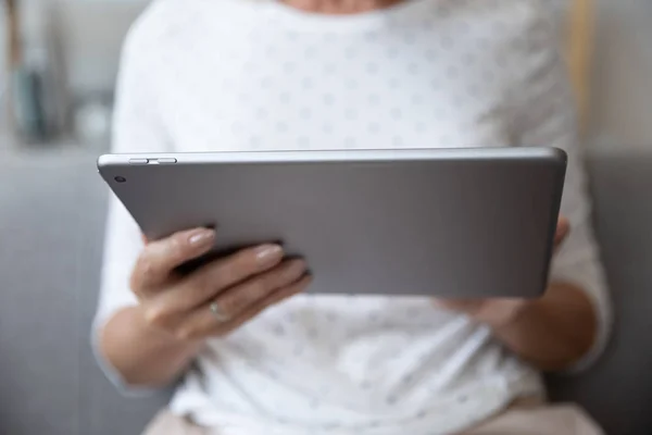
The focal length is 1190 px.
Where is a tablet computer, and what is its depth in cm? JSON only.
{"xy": [365, 212], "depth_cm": 64.9}
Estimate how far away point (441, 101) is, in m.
0.80
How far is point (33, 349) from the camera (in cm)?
90.4
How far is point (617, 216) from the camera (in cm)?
90.7
